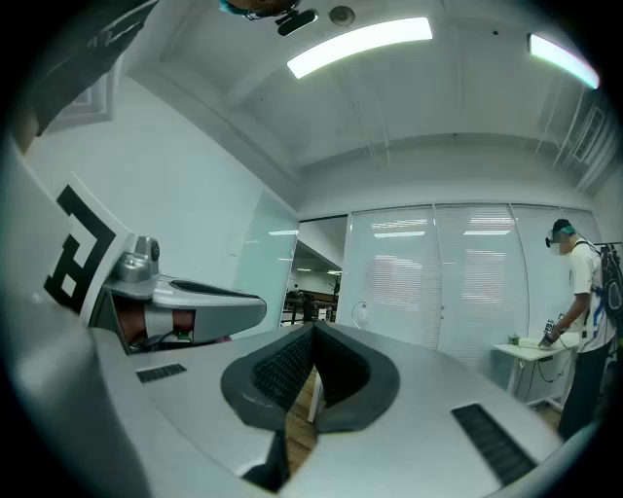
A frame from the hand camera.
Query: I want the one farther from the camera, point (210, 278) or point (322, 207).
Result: point (322, 207)
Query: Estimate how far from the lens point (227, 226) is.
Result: roughly 1.50 meters
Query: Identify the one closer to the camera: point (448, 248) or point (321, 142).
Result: point (448, 248)
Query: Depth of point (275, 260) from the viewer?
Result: roughly 2.08 meters
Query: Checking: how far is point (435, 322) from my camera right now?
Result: roughly 1.08 meters
